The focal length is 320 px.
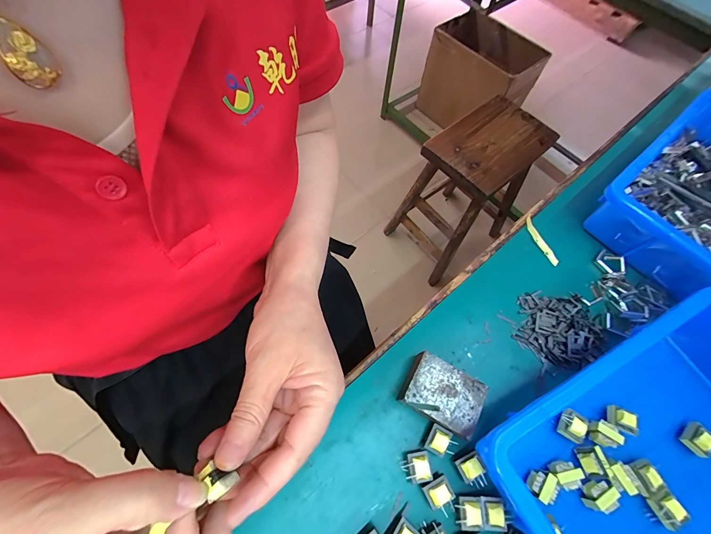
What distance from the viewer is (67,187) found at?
138 millimetres

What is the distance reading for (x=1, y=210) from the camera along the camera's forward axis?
12.7cm

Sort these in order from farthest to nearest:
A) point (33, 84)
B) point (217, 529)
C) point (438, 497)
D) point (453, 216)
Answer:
point (453, 216) > point (438, 497) > point (217, 529) > point (33, 84)

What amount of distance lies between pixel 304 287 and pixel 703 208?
1.224 feet

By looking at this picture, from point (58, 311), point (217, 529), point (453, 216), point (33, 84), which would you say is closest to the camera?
point (33, 84)

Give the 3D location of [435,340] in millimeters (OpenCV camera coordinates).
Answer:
(73, 66, 286)

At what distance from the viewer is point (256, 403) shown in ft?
0.61

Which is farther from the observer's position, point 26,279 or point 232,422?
point 232,422

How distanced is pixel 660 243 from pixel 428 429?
272 mm

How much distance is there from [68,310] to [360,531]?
0.23 meters

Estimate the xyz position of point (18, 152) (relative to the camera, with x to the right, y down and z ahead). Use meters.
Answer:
(-0.129, -0.044, 0.121)

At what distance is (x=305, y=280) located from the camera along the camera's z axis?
0.23 m

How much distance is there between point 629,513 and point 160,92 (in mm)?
392

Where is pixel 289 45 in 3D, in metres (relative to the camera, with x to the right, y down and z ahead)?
(-0.040, -0.132, 0.190)

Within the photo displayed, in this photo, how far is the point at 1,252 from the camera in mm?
131

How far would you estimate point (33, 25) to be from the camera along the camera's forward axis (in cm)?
11.6

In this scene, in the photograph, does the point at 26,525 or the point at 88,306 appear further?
the point at 88,306

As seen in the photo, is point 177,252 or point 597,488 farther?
point 597,488

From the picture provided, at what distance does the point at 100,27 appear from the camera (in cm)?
13.0

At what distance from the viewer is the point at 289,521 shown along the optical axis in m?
0.22

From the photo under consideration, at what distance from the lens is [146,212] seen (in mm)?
160

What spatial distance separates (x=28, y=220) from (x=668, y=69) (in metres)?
2.38

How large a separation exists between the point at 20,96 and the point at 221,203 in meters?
0.09
